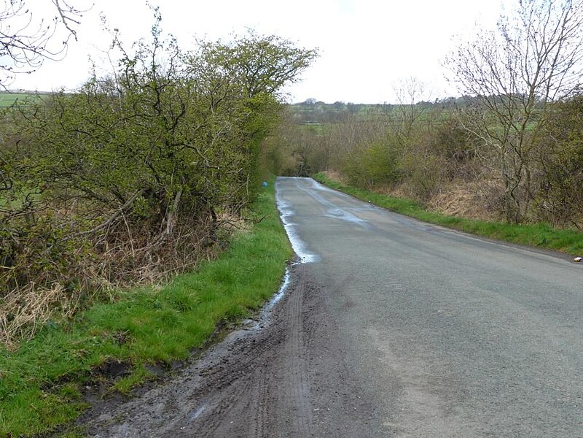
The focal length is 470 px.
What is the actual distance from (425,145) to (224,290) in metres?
24.5

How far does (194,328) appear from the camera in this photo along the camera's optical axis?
6504 mm

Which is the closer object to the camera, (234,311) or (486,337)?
(486,337)

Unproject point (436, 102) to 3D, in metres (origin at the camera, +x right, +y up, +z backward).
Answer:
(10.14, 8.15, -33.00)

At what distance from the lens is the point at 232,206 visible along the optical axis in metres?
15.4

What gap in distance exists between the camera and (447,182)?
89.6ft

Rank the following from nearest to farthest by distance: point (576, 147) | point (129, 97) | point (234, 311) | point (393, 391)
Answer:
point (393, 391), point (234, 311), point (129, 97), point (576, 147)

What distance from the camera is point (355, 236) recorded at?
1691cm

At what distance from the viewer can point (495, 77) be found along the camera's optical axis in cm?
1666

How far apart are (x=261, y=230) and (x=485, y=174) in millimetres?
13574

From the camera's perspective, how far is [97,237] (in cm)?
887

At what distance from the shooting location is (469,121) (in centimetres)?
1888

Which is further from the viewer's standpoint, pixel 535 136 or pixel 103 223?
pixel 535 136

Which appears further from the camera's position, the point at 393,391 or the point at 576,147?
the point at 576,147

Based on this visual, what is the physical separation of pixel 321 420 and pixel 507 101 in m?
16.3

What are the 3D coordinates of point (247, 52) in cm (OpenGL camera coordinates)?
(-188, 710, -2008)

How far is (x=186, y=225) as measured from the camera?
1047 cm

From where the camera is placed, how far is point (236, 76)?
59.7ft

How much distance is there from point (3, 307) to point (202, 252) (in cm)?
512

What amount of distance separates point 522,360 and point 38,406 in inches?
196

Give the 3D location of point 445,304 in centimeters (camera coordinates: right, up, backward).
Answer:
(254, -141, -777)

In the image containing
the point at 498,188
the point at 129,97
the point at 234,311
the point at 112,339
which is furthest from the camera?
the point at 498,188

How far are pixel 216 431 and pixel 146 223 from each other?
261 inches
